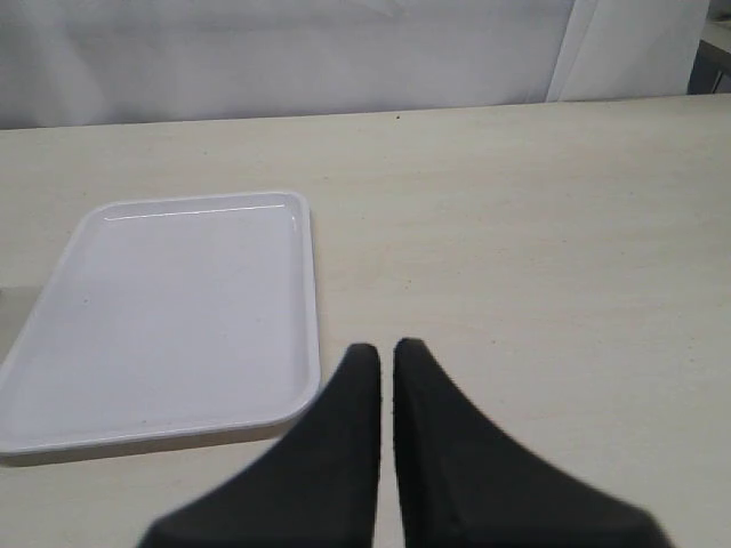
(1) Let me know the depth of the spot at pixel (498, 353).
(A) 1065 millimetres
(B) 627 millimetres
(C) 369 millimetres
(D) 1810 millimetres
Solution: (C)
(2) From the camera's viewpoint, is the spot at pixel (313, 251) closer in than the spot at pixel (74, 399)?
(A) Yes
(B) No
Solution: (B)
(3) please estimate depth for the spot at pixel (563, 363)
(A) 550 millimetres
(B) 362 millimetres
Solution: (B)
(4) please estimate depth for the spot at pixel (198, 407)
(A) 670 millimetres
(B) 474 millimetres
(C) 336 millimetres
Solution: (C)
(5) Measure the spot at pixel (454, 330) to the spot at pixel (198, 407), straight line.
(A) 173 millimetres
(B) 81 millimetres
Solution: (A)
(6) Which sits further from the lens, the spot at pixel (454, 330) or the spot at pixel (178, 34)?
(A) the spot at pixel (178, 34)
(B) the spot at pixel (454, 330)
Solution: (A)
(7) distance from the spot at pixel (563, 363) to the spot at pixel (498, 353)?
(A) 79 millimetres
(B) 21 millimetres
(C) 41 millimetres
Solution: (C)
